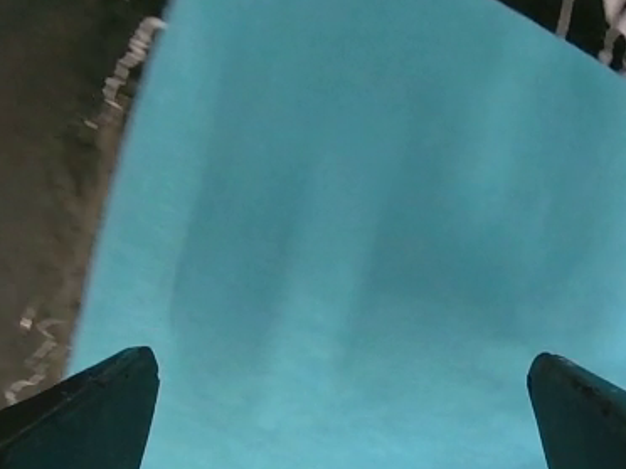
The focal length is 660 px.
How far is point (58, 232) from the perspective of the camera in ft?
0.53

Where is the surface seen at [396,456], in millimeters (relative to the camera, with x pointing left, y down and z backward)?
(-23, 60, -173)

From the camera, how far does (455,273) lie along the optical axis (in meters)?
0.16

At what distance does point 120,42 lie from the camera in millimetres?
149

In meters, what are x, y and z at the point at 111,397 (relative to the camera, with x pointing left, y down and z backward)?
(0.036, 0.030, -0.120)

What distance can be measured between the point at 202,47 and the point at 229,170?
1.07 inches

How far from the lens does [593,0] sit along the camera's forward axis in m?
0.14

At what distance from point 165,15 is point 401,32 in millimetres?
51

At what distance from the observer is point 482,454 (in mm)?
170

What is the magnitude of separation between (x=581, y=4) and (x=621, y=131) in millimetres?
29

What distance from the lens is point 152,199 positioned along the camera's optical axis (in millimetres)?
157

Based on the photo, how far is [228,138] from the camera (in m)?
0.15

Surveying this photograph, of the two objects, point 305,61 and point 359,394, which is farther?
point 359,394

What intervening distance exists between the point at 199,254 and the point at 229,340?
2.3 centimetres

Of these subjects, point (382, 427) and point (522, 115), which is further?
point (382, 427)

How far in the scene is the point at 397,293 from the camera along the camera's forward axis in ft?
0.52

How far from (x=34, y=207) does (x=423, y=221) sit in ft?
0.30

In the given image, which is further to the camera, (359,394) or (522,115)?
(359,394)

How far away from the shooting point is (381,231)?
6.10 inches

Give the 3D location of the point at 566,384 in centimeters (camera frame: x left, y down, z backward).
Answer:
(-5.0, 2.9, -12.4)

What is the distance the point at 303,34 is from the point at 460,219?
0.05m
